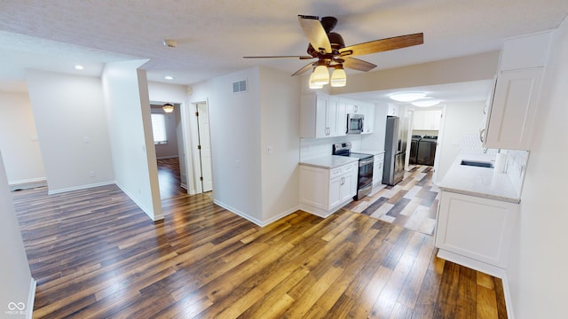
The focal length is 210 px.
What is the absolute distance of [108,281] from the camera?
88.3 inches

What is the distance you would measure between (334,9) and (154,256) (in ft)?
10.5

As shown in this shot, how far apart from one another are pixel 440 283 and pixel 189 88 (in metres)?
5.21

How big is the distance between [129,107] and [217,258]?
3.05 m

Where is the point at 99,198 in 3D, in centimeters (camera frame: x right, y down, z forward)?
(-398, 84, 464)

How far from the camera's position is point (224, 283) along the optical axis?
7.27 ft

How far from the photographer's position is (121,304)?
6.43 ft

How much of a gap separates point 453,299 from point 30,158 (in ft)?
30.8

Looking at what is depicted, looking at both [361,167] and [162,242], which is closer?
[162,242]

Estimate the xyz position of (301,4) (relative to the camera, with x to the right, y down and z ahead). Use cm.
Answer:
(11, -102, 142)

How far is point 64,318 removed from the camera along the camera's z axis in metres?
1.81

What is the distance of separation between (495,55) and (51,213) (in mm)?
7003

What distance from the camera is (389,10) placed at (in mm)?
1498

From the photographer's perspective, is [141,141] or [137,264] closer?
[137,264]

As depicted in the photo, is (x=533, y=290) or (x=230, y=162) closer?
(x=533, y=290)

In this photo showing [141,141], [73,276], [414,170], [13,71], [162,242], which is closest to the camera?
[73,276]

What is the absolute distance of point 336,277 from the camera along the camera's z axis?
7.56 ft

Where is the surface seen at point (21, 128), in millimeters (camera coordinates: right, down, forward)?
(-6935, -810, 5668)

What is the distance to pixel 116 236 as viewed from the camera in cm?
312

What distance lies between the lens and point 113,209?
4039 millimetres

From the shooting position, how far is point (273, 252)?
2.74 metres

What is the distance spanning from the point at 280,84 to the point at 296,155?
125 centimetres

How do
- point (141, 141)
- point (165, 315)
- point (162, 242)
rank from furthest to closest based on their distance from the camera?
point (141, 141), point (162, 242), point (165, 315)
